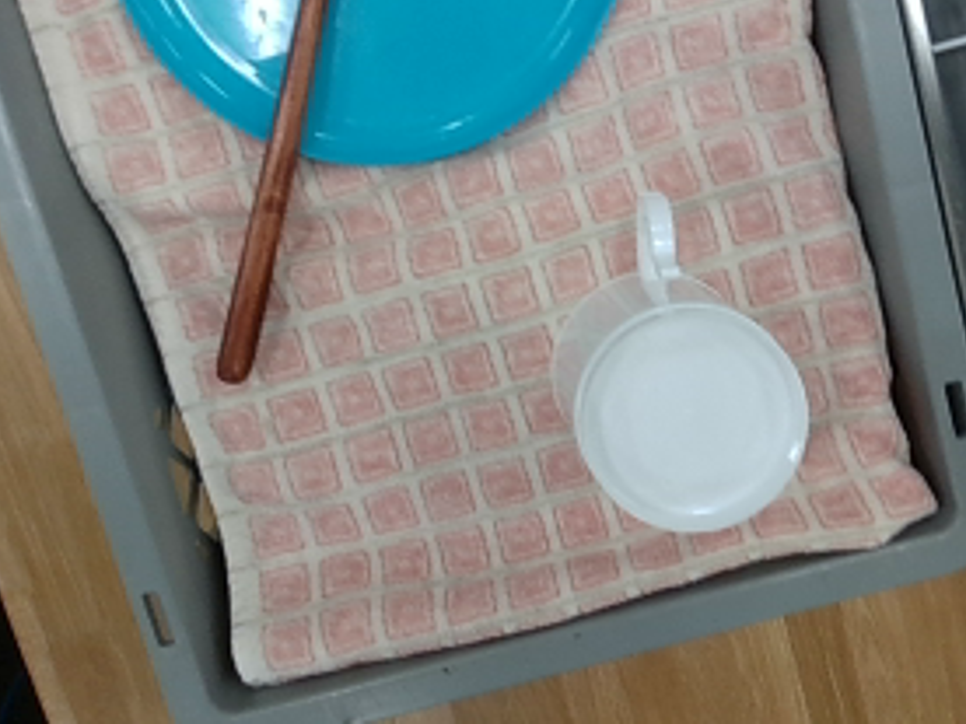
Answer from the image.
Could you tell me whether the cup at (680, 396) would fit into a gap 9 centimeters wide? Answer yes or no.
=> Yes
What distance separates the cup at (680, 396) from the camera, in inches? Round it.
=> Roughly 12 inches
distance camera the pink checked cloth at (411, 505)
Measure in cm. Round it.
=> Roughly 39 centimeters
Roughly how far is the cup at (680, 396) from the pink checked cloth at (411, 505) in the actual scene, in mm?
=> Roughly 131 millimeters
